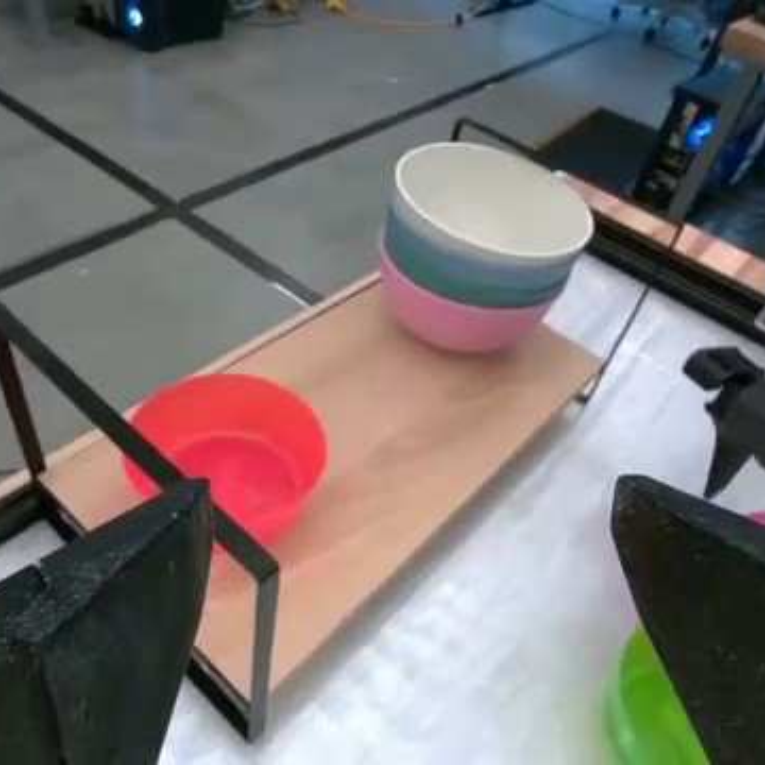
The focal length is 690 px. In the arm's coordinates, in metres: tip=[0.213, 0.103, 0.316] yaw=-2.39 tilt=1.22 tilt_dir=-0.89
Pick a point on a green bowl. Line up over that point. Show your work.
Green bowl: at (647, 710)
Spot straight below the gripper: below the picture
Error right in the picture ~ 0.217 m
Error up in the picture ~ 0.116 m
Picture right, in the arm's axes = (cos(yaw), sin(yaw)) = (cos(-2.39), sin(-2.39)) = (-0.731, -0.683)
Picture up, in the arm's axes = (-sin(yaw), cos(yaw)) = (0.683, -0.731)
Move = error right * picture right + error up * picture up = 0.217 * (-0.731, -0.683) + 0.116 * (0.683, -0.731) = (-0.079, -0.233) m
Goal = tip + move = (0.213, 0.103) + (-0.079, -0.233) = (0.134, -0.130) m
Length of the move = sqrt((-0.079)**2 + (-0.233)**2) = 0.246 m
Lined up to begin with (within 0.02 m)? 0.246 >= 0.02, so no
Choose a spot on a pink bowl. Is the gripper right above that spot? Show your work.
Pink bowl: at (462, 328)
Spot straight below the gripper: below the picture
Error right in the picture ~ 0.106 m
Error up in the picture ~ 0.350 m
Picture right, in the arm's axes = (cos(yaw), sin(yaw)) = (cos(-2.39), sin(-2.39)) = (-0.731, -0.683)
Picture up, in the arm's axes = (-sin(yaw), cos(yaw)) = (0.683, -0.731)
Move = error right * picture right + error up * picture up = 0.106 * (-0.731, -0.683) + 0.350 * (0.683, -0.731) = (0.162, -0.328) m
Goal = tip + move = (0.213, 0.103) + (0.162, -0.328) = (0.375, -0.225) m
Length of the move = sqrt(0.162**2 + (-0.328)**2) = 0.366 m
Lined up (within 0.02 m)? 0.366 >= 0.02, so no
